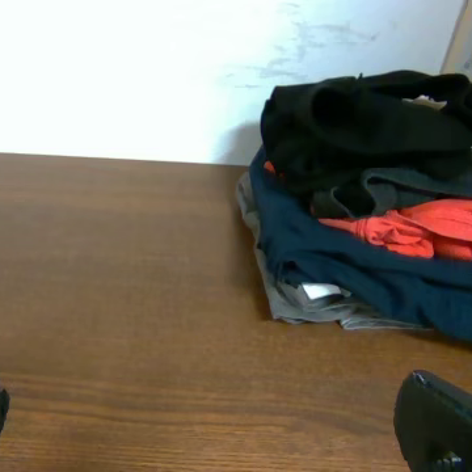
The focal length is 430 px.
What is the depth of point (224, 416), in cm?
27.6
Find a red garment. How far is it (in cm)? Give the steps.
Location: (443, 228)
Endpoints: (449, 257), (452, 200)
Apparent size = √((452 − 449)² + (257 − 200)²) = 57 px
Actual size ≈ 4.9 cm
Distance = focal length × actual size ÷ apparent size = 430 × 4.9 ÷ 57 = 37.0 cm
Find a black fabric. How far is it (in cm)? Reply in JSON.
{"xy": [344, 126], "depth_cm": 37.4}
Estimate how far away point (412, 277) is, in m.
0.328
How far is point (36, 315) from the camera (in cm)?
34.3
